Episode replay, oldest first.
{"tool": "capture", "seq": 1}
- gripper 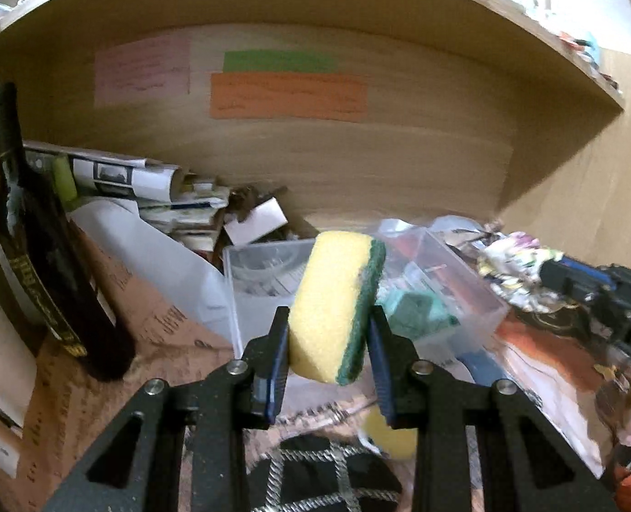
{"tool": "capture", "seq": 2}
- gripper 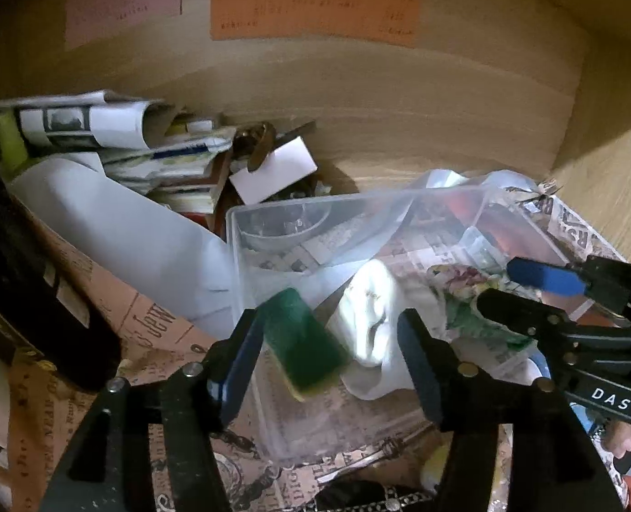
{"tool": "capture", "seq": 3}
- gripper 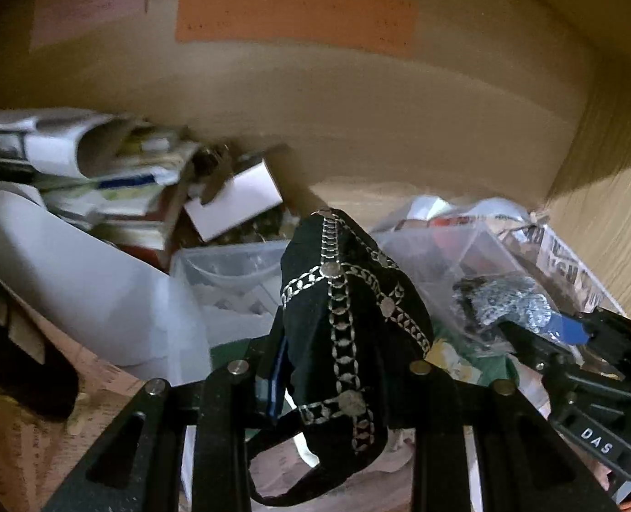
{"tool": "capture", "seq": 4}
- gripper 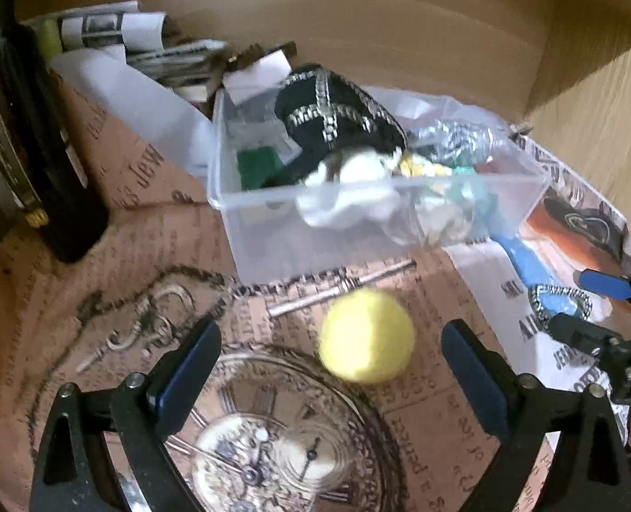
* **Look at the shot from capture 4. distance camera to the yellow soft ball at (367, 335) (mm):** 120
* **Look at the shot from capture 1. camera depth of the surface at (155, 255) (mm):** 244
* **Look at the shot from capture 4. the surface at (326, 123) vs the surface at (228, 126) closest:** surface at (326, 123)
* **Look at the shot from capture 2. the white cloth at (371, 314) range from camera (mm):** 147
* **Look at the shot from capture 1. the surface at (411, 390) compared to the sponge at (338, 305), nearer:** surface at (411, 390)
